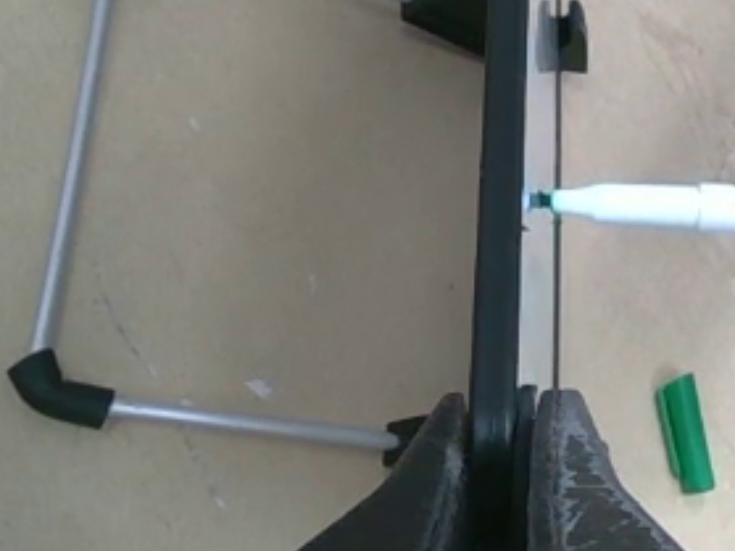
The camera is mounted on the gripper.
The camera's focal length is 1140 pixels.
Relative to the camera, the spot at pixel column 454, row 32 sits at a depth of 40.0 cm.
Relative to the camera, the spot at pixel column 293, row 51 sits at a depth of 37.2 cm.
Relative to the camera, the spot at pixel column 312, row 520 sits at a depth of 32.3 cm.
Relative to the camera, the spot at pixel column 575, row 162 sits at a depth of 41.4 cm.
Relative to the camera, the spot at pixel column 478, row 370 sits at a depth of 13.3 cm.
